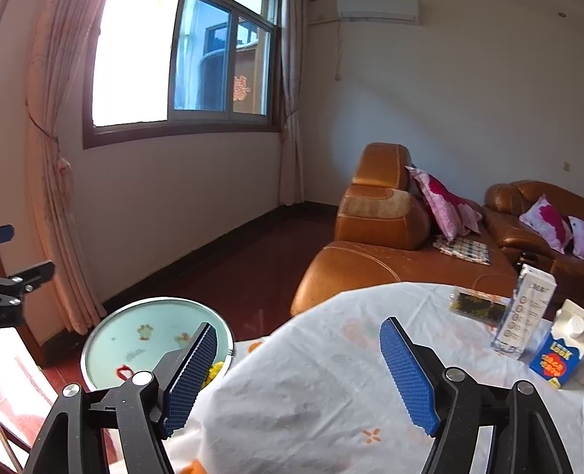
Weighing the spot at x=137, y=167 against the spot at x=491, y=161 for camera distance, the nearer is the spot at x=137, y=167.
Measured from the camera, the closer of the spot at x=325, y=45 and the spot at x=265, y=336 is the spot at x=265, y=336.
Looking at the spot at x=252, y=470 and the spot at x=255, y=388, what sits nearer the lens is the spot at x=252, y=470.
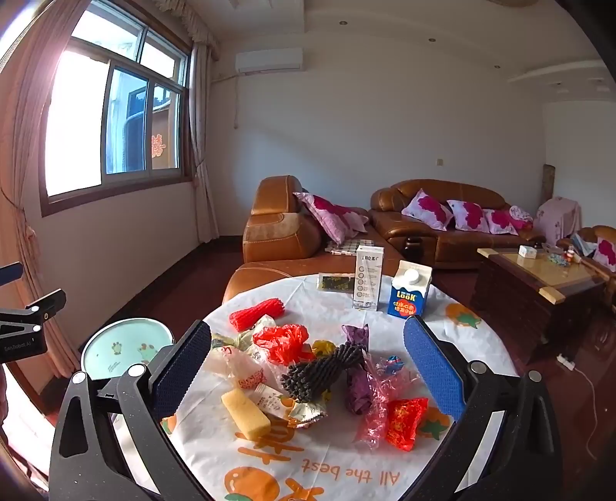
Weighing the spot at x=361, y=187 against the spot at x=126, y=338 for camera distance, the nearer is the spot at x=126, y=338.
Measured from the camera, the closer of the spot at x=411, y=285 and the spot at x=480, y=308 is the spot at x=411, y=285.
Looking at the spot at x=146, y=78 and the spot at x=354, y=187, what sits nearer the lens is the spot at x=146, y=78.
